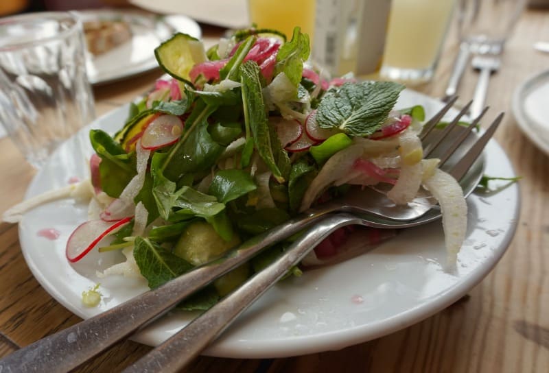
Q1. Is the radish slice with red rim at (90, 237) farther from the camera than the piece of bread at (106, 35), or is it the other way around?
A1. The piece of bread.

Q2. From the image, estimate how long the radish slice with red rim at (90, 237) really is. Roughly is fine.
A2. 36 millimetres.

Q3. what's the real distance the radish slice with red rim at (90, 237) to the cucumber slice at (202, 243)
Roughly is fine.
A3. 60 millimetres.

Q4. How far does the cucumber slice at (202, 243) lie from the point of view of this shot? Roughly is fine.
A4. 286 millimetres.

